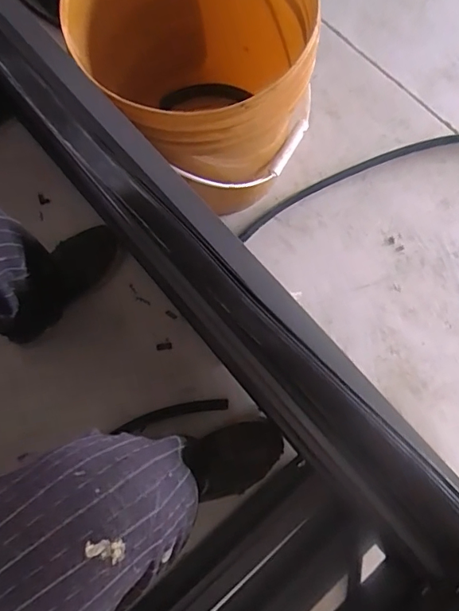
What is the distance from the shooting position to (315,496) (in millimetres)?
679

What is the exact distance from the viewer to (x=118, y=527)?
0.290 metres

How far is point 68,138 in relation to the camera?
0.459 metres

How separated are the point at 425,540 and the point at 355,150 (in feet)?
2.228

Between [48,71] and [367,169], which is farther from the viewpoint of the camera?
[367,169]

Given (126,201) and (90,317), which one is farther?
(90,317)

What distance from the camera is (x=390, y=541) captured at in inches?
23.04

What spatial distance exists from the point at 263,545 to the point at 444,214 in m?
0.646

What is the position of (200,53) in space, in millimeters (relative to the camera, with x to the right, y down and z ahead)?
(-54, -461, 805)

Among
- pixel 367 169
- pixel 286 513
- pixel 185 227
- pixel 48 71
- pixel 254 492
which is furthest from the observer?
pixel 367 169

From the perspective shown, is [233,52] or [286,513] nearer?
[286,513]

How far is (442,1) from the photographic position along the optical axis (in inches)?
37.98

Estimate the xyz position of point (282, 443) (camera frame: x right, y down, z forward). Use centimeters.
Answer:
(8.8, 22.3, 76.2)

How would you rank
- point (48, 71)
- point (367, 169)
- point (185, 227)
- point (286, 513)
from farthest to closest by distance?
point (367, 169)
point (286, 513)
point (48, 71)
point (185, 227)

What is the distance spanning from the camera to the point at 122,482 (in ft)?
0.982

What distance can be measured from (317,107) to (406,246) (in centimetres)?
32.2

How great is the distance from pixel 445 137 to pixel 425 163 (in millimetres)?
67

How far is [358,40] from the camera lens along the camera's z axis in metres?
0.917

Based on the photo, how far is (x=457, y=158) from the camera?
849mm

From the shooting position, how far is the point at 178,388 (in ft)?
2.725

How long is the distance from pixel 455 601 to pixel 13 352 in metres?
0.720

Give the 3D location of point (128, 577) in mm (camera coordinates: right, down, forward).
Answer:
(-63, 170, 303)

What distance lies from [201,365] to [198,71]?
55.1 cm
